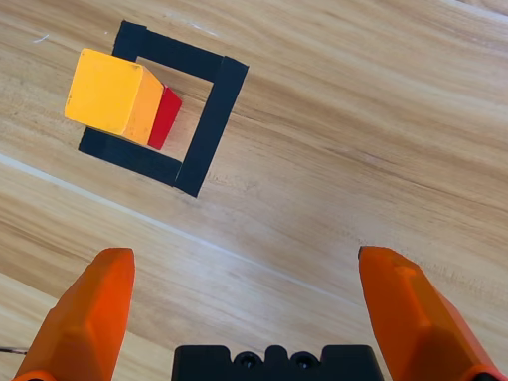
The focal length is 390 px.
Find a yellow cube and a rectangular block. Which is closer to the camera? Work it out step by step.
Yellow cube: at (115, 94), depth ≈ 21.5 cm
Rectangular block: at (170, 101), depth ≈ 26.5 cm
Depths: 21.5 < 26.5
Closer to the camera: yellow cube
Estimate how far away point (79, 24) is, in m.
0.296
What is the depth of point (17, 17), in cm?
30.1
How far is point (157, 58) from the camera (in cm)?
29.0
